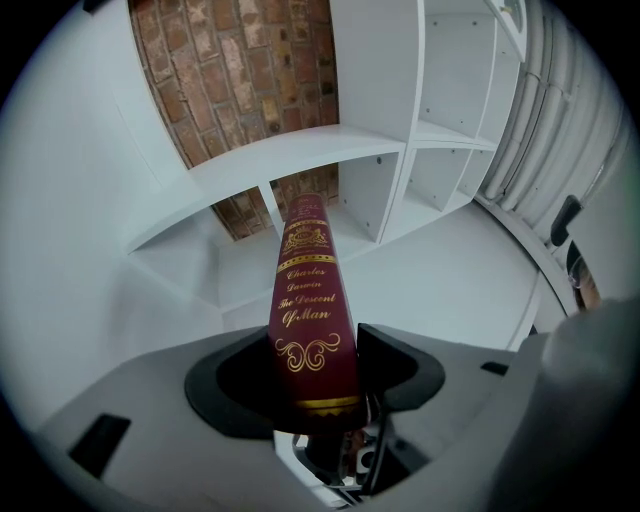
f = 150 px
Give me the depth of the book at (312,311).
8cm
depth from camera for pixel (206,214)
44cm
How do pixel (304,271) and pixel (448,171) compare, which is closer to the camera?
pixel (304,271)
